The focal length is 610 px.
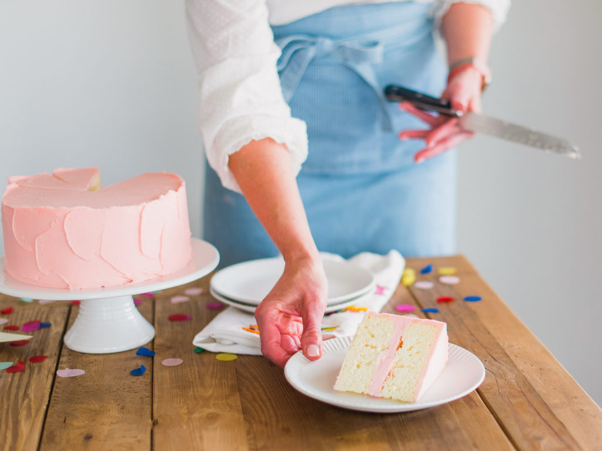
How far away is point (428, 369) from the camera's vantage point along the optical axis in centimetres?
70

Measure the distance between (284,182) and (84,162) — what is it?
1.06m

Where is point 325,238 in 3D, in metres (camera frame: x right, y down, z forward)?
(0.06, 0.03, 1.45)

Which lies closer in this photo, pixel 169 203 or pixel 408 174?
pixel 169 203

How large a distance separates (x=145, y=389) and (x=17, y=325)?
1.13 ft

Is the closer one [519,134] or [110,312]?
[110,312]

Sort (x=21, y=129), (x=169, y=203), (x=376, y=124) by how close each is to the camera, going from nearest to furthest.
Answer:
1. (x=169, y=203)
2. (x=376, y=124)
3. (x=21, y=129)

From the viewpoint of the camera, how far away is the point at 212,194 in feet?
4.74

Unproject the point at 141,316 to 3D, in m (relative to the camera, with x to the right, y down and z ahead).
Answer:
(-0.26, 0.15, 1.00)

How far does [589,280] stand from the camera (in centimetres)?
186

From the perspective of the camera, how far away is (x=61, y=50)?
1.71 meters

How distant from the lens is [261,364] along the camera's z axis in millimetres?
876

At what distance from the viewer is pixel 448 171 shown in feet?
4.96

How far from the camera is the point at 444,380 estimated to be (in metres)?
0.74

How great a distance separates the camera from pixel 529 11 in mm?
1860

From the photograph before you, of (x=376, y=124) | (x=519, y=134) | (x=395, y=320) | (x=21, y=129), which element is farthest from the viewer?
(x=21, y=129)

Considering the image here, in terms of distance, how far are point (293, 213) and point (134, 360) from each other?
0.32 meters

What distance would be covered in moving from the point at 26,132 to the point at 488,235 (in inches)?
58.7

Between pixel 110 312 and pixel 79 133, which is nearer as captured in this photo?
pixel 110 312

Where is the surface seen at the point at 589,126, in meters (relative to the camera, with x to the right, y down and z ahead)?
(0.85, -0.29, 1.81)

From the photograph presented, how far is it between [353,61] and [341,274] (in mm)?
486

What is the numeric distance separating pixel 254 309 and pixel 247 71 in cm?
41

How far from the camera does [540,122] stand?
1918 millimetres
